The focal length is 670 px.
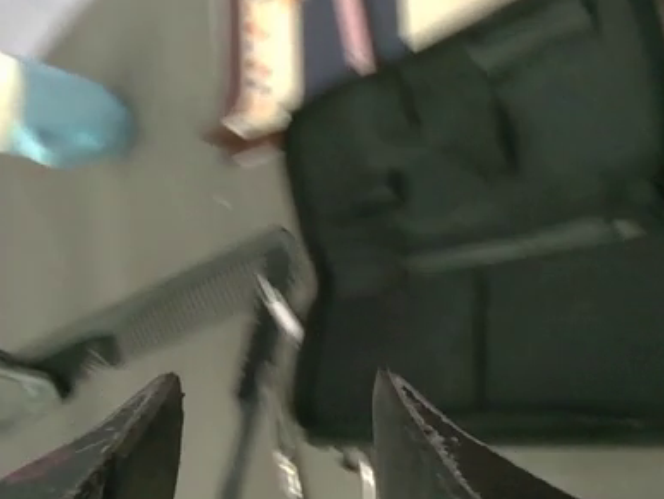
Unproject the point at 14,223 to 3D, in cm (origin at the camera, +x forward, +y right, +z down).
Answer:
(81.8, -39.6, -3.2)

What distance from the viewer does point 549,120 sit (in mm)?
320

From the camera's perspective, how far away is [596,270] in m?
0.305

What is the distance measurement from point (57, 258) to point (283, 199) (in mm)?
369

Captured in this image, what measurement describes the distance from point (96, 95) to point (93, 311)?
0.207m

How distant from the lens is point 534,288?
0.324 meters

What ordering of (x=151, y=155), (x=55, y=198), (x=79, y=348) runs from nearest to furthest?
(x=79, y=348)
(x=151, y=155)
(x=55, y=198)

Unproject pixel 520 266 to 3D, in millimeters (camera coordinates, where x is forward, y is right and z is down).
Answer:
(330, 91, 9)

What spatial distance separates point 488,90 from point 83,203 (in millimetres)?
482

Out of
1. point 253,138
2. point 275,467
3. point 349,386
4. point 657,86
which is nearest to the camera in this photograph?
point 657,86

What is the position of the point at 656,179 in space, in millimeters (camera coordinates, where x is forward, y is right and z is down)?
(289, 135, -29)

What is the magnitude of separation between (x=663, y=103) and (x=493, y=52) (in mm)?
82

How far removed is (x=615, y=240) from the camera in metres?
0.300

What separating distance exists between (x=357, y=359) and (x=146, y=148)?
1.059ft

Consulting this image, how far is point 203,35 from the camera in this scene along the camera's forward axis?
1.837 ft

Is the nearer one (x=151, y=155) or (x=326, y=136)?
(x=326, y=136)

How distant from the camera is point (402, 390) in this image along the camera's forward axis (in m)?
0.131

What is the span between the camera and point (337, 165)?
15.83 inches

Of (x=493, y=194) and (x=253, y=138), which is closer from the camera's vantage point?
(x=493, y=194)

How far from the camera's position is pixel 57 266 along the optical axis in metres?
0.718

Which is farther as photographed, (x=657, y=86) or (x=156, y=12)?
(x=156, y=12)

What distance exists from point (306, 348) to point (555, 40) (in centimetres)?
21.6

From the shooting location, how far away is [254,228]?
1.601 ft
